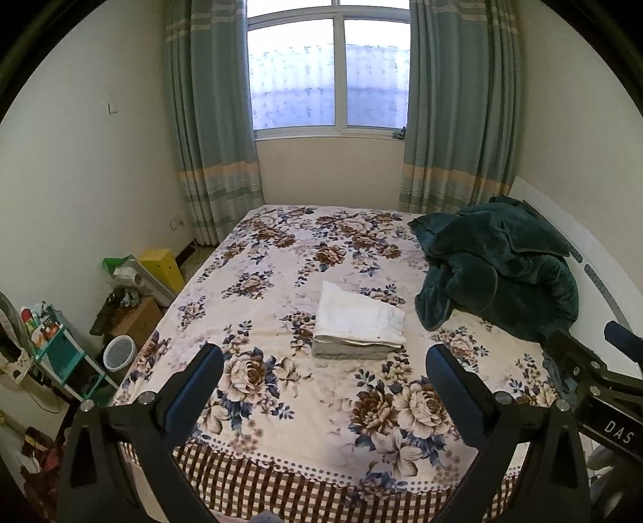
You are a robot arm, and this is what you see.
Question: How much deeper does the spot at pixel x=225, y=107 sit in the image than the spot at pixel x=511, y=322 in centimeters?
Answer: About 68 centimeters.

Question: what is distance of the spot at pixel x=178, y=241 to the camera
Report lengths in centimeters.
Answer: About 200 centimeters.

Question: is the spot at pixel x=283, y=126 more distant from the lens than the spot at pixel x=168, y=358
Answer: Yes.

